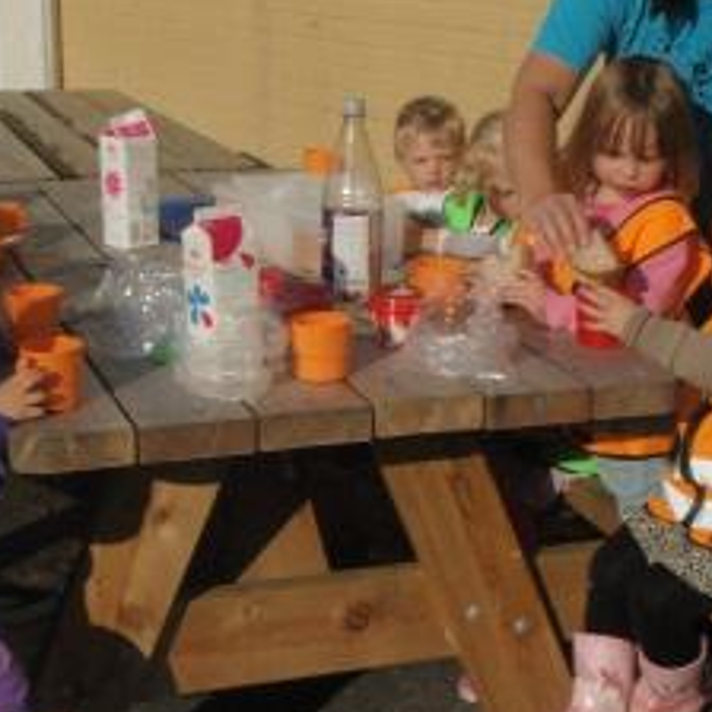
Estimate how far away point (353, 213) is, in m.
2.76
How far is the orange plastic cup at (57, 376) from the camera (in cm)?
214.5
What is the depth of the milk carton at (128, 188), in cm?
319.9
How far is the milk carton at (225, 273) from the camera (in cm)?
224.6
